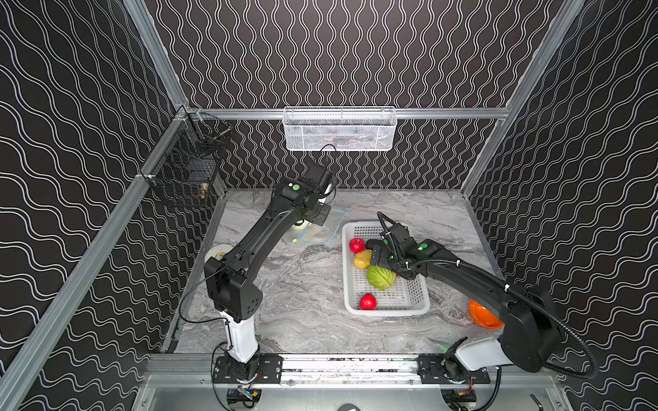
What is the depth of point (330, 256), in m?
1.008
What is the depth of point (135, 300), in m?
0.718
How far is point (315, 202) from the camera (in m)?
0.607
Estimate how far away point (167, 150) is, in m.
0.797
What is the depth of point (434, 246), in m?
0.610
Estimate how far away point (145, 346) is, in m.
0.769
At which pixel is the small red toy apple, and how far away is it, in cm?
(357, 245), 97.1 cm
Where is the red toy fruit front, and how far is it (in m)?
(367, 301), 0.831 m
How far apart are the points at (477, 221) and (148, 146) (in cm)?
131.6
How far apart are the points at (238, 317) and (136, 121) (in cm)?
63.4
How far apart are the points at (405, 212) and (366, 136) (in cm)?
39.1
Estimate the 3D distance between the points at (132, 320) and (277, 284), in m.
0.422
